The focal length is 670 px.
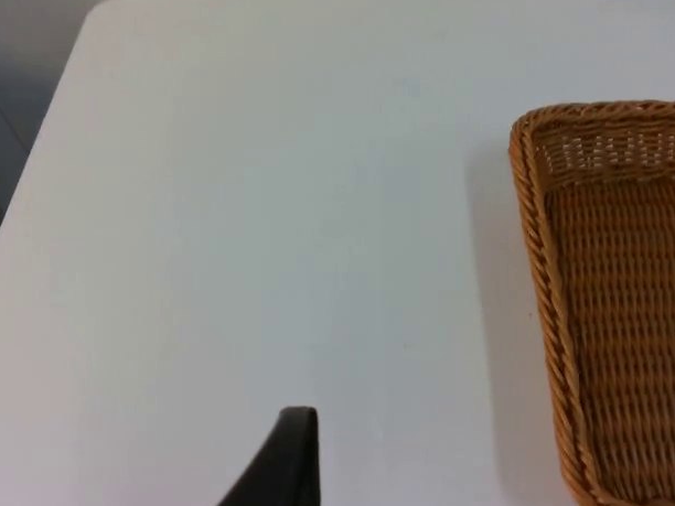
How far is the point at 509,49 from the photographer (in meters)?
0.627

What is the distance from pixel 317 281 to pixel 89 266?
172 millimetres

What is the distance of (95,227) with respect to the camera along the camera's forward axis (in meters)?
0.530

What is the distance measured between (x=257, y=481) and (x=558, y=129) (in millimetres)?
446

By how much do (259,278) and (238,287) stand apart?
16 millimetres

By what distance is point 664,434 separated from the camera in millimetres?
394

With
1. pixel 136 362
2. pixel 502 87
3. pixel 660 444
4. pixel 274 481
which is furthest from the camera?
pixel 502 87

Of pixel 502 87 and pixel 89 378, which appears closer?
pixel 89 378

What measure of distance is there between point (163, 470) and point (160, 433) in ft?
0.078

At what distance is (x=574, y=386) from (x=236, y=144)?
1.116 feet

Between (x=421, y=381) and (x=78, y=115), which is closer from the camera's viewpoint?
(x=421, y=381)

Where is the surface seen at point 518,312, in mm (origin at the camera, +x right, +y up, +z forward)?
(123, -40, 458)

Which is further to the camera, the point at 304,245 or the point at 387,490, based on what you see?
the point at 304,245

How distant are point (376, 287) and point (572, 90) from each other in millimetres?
261

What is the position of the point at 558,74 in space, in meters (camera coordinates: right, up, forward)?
(0.194, 0.156, 0.601)

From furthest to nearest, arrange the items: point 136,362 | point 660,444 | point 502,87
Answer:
point 502,87
point 136,362
point 660,444

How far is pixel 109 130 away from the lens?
597 millimetres

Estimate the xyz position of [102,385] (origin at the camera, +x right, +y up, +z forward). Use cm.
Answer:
(-15.6, -8.8, 44.8)

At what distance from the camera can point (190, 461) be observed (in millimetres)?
413

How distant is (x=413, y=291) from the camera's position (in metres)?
0.475

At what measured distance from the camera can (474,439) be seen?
0.408 m

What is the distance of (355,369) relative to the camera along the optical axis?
0.442 metres

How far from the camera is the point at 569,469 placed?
0.348 meters
